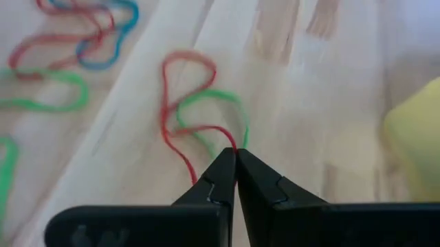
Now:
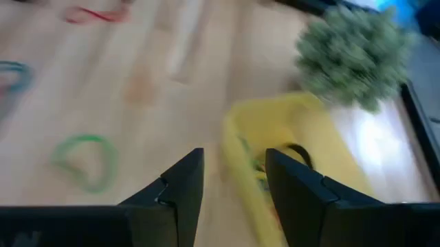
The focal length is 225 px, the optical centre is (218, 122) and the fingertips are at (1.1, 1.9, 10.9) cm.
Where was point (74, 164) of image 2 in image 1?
[198, 131]
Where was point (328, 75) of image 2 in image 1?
out of view
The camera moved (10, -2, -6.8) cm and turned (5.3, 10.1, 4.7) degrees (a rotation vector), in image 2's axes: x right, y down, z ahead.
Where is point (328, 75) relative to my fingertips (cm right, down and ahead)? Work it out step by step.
Match in image 1: out of view, so can't triangulate
Depth by eye ≈ 27.6 cm
Right of the camera ≈ 13.7 cm
Down from the camera ≈ -5.8 cm
From the fingertips = (right, down, depth) - fingertips = (13.7, -5.8, 27.6) - (1.1, 1.9, 10.9) = (12.6, -7.7, 16.7) cm
Would closing now pinch that exact spot? no
